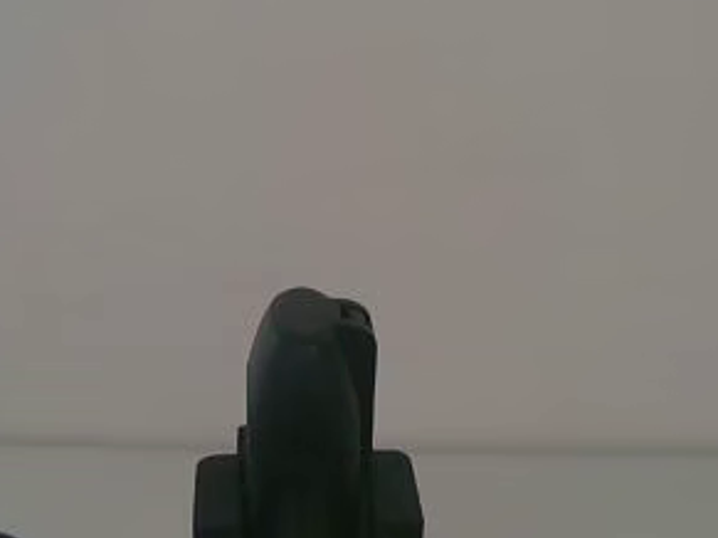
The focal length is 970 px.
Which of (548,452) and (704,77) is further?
(548,452)

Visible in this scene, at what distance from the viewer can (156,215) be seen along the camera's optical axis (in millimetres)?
605

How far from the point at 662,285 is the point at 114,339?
1.152 feet

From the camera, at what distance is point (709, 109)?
0.524 m

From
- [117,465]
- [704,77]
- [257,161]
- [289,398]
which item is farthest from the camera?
[117,465]

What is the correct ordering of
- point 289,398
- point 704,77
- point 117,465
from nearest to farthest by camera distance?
point 289,398
point 704,77
point 117,465

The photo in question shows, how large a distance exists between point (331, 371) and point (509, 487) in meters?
0.467

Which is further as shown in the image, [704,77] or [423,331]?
[423,331]

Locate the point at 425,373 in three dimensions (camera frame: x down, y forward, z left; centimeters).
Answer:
(6.7, 62.3, -4.1)

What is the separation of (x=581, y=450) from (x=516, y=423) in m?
0.043

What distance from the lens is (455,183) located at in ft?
1.851

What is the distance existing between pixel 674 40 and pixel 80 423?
462 millimetres

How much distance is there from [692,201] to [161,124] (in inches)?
11.97

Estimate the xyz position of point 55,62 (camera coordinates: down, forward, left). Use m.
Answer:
(-0.123, 0.571, 0.182)

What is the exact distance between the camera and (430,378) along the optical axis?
2.048ft

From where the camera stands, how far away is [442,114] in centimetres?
54.8

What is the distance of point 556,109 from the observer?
1.761 ft

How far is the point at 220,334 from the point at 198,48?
18.9 centimetres

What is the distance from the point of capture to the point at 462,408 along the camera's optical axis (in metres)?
0.630

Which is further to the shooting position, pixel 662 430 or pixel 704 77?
pixel 662 430

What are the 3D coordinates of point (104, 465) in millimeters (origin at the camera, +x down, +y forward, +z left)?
(137, 660, 178)

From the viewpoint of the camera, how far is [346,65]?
1.783ft

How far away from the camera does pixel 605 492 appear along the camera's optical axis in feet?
1.899
